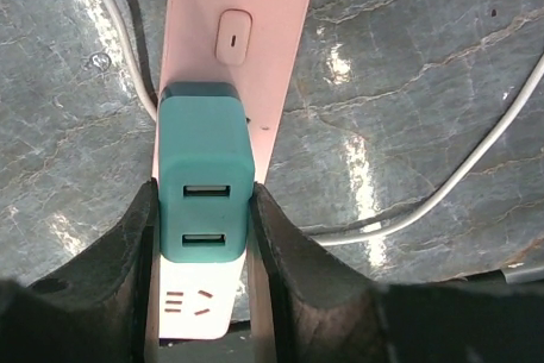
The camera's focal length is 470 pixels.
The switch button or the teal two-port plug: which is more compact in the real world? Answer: The switch button.
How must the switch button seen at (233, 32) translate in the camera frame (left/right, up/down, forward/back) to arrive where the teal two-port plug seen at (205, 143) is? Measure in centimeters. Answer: Left: 0.8 centimeters / down: 3.3 centimeters / back: 1.8 centimeters.
